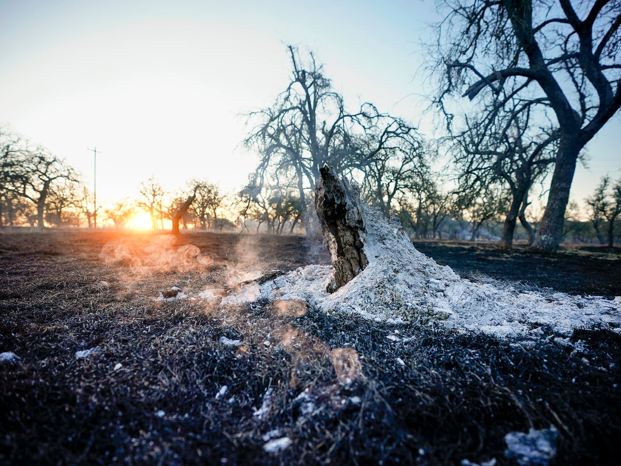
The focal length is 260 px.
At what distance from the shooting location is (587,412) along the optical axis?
59.4 inches

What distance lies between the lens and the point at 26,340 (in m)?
2.30

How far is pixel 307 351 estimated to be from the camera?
7.39 feet

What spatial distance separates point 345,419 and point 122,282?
16.6ft

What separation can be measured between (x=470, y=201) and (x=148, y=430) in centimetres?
1553

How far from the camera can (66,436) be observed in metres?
1.31

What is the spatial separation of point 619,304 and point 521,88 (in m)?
11.4

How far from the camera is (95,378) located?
1.81 metres

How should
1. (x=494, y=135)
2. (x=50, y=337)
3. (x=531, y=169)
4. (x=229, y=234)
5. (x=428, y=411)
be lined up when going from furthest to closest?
(x=229, y=234) > (x=531, y=169) > (x=494, y=135) > (x=50, y=337) > (x=428, y=411)

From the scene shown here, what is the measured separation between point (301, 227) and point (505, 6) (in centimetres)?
4224

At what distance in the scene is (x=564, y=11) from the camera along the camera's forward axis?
32.1ft

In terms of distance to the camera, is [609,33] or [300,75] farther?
[300,75]

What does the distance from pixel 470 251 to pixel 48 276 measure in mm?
15677

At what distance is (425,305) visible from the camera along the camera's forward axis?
3233 millimetres

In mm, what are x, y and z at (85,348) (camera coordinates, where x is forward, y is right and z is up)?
(2269, -1976, -1010)

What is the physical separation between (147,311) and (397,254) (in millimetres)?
3600

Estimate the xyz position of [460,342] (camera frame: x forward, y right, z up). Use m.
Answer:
(2.44, 1.40, -1.02)

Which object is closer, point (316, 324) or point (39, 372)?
point (39, 372)

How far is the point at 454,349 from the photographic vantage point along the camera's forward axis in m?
2.30

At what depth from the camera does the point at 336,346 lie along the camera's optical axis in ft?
7.65

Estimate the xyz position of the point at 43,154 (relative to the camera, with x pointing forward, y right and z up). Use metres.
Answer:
(26.18, -27.10, 7.94)

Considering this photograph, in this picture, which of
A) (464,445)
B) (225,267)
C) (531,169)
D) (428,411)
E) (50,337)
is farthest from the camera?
(531,169)
